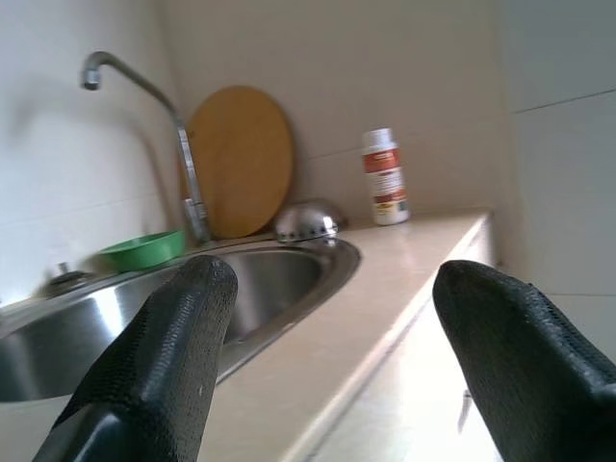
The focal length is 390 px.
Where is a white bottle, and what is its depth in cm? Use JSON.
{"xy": [381, 158], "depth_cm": 54.3}
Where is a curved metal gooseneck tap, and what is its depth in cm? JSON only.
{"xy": [101, 58], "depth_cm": 53.5}
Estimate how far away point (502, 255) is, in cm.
54.7
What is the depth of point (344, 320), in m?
0.264
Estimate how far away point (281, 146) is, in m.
0.700
